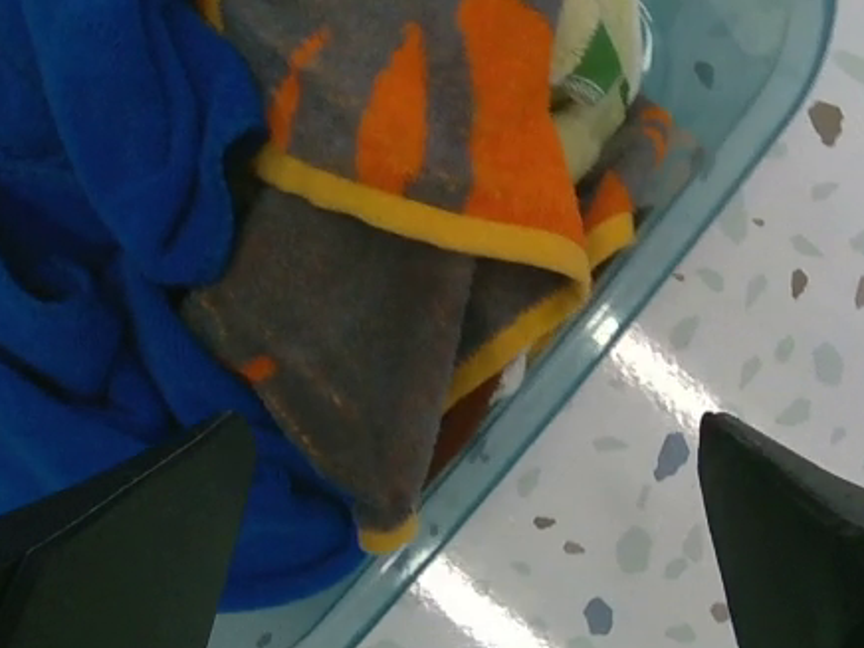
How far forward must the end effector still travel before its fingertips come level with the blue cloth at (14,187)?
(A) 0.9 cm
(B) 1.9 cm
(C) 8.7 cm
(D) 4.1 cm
(C)
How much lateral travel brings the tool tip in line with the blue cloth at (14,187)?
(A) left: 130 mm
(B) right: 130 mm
(A)
